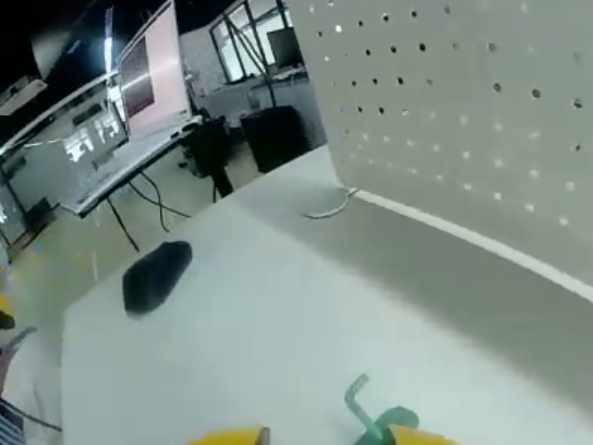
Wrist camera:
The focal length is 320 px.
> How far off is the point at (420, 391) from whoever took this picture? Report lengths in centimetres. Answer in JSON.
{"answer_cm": 14.3}
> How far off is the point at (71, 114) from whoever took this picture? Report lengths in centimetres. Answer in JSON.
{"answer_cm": 468.5}
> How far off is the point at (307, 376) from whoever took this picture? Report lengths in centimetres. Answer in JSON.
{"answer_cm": 17.5}
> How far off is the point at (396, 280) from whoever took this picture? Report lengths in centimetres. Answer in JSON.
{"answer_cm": 22.1}
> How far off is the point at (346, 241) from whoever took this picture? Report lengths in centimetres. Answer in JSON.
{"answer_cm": 28.0}
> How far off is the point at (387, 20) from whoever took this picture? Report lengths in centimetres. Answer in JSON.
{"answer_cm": 19.0}
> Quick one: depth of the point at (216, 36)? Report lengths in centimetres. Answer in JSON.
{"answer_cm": 538.5}
